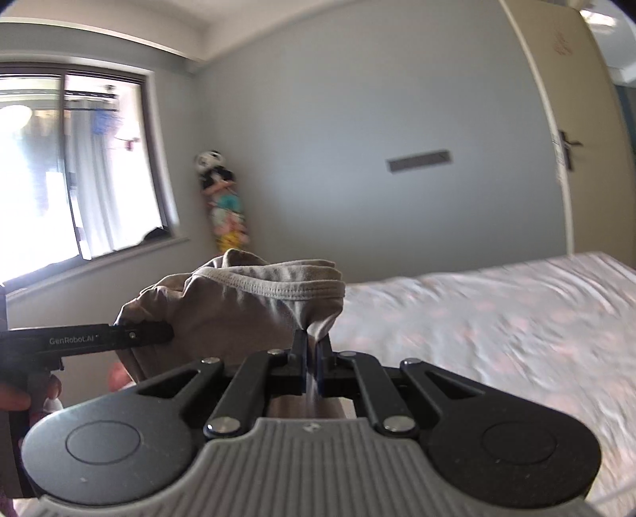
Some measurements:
Prompt: What's the distance from my viewpoint to pixel (184, 100)? Answer in m. Roughly is fine. Number only.
Response: 2.1

Prompt: Depth reading at pixel (349, 88)? Answer in m. Roughly is fine. Number only.
Response: 1.8

Prompt: Say the depth of pixel (454, 75). Answer in m. Roughly is fine. Number only.
Response: 1.5

Prompt: Of pixel (227, 152) and pixel (451, 77), which sits deeper in the scene?
Response: pixel (227, 152)

Prompt: What's the depth of pixel (325, 213) in this frame? Answer in m. Roughly is fine. Number only.
Response: 2.1

Prompt: Checking: how far is pixel (310, 214) from my camera right now? Answer in m. Roughly is fine. Number only.
Response: 2.1

